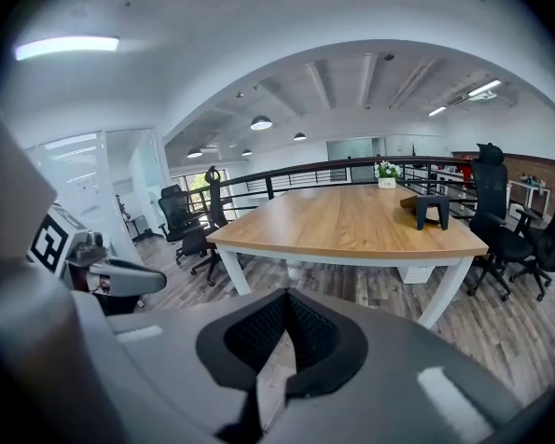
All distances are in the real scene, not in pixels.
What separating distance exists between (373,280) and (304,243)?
102.7 cm

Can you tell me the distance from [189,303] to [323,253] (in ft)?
4.688

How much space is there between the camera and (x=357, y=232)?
394 mm

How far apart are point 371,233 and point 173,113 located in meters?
3.028

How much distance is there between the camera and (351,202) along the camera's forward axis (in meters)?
0.668

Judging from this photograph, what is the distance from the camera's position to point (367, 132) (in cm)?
418.6

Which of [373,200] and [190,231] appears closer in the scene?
[373,200]

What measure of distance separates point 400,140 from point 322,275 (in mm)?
5925

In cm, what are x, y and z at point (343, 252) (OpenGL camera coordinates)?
(17.1, -8.0, -33.9)

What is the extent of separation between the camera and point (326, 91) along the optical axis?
3313 mm

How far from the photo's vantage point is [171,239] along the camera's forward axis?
171.9 cm

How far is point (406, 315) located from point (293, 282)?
3.057 feet

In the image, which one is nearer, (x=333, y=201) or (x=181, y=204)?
(x=333, y=201)

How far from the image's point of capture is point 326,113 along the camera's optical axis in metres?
4.479

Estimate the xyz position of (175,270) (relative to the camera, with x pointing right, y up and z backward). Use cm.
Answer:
(-144.6, -68.9, -172.5)

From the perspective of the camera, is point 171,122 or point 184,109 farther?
point 171,122

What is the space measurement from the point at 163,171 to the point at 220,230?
8.120 ft

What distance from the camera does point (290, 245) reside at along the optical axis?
40.9 cm

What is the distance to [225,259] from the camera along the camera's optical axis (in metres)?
0.643

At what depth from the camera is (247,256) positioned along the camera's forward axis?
174.7 cm

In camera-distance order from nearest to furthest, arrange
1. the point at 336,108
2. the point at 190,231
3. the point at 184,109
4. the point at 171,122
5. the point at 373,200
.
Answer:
the point at 373,200 → the point at 190,231 → the point at 184,109 → the point at 171,122 → the point at 336,108

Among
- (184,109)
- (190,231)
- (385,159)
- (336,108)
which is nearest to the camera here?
(385,159)

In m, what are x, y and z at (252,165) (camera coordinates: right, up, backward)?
(-1.286, 2.829, -6.781)
